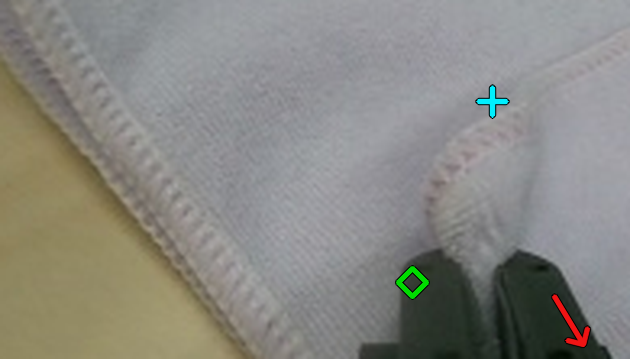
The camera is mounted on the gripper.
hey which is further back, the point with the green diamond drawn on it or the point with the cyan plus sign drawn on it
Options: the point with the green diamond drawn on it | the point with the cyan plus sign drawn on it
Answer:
the point with the cyan plus sign drawn on it
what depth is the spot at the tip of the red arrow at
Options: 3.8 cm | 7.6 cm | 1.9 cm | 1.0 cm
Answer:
7.6 cm
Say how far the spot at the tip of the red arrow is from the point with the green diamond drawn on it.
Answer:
2.5 cm.
